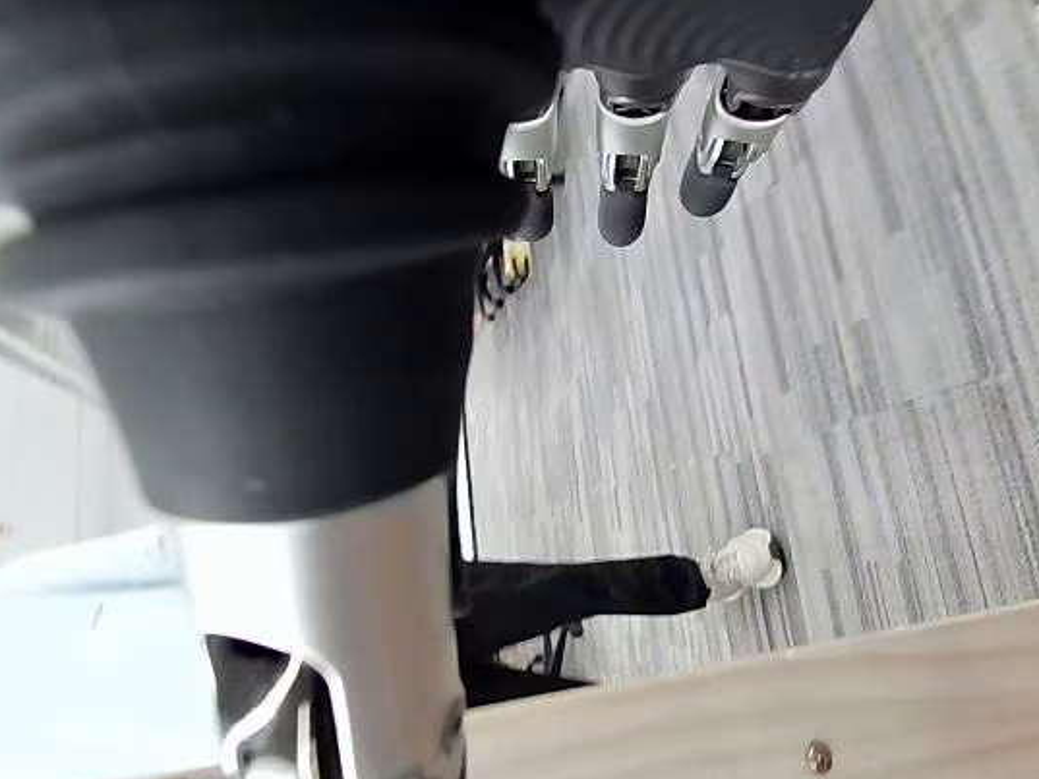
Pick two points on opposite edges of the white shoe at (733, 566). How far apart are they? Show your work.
Physical size ~ 14.5 cm
Edge pixels: (703, 577), (782, 551)
Size in the image = sqrt((782 - 703)**2 + (577 - 551)**2) = 83 px
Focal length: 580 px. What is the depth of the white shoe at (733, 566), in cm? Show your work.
Depth = focal length * physical size / size in the image = 580 * 14.5 / 83 = 101.3 cm
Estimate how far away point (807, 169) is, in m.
1.02
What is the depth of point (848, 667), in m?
0.24
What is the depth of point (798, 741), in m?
0.23
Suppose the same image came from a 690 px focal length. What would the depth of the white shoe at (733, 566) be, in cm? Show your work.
Depth = focal length * physical size / size in the image = 690 * 14.5 / 83 = 120.5 cm
